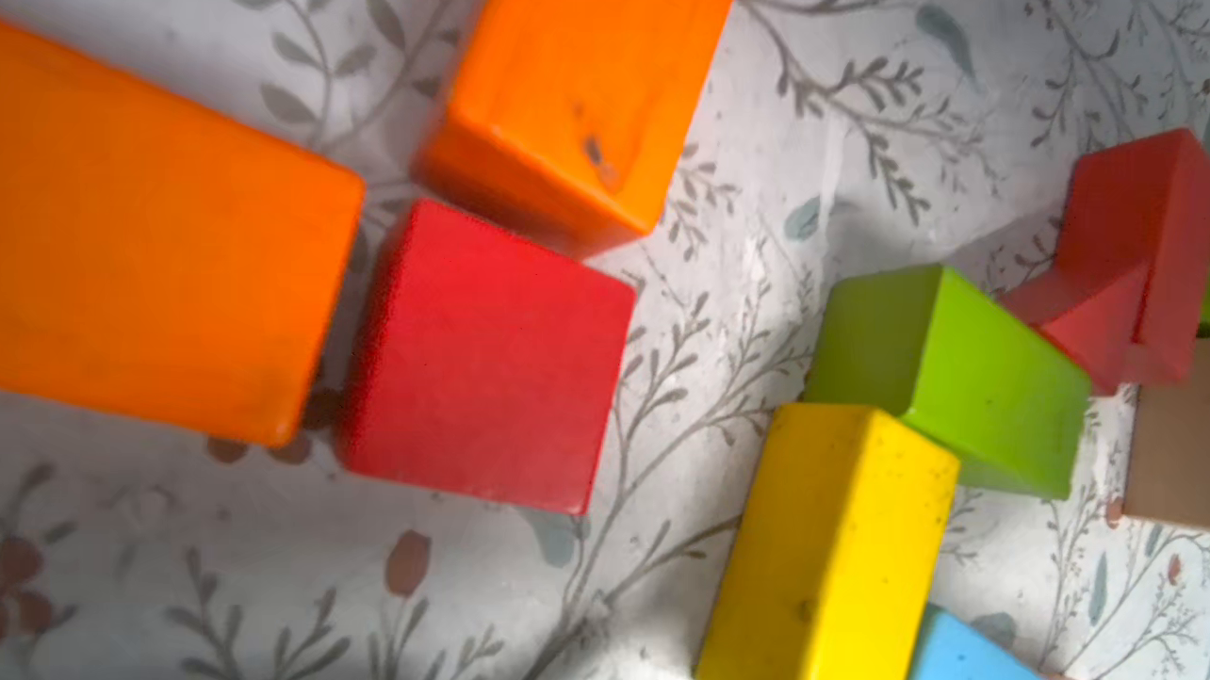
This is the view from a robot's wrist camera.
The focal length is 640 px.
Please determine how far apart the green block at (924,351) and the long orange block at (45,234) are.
0.119 m
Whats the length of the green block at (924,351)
0.065 m
